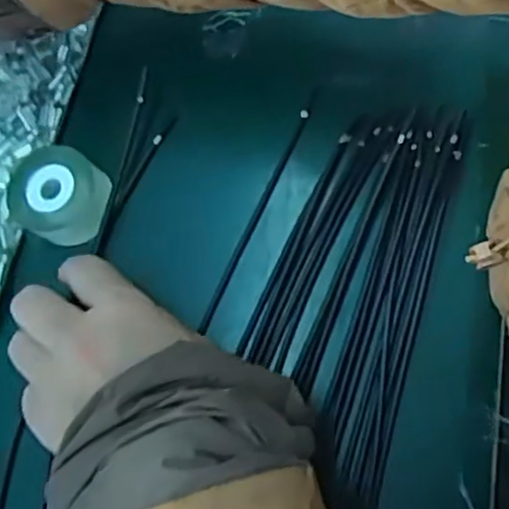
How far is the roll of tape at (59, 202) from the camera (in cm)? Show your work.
Edge pixels: (13, 172), (104, 216)
True span ≈ 5.7 cm
Span in pixels = √((104 - 13)² + (216 - 172)²) = 101 px
Focal length ≈ 700 px
Depth = focal length · true span / span in pixels = 700 · 5.7 / 101 = 39.5 cm
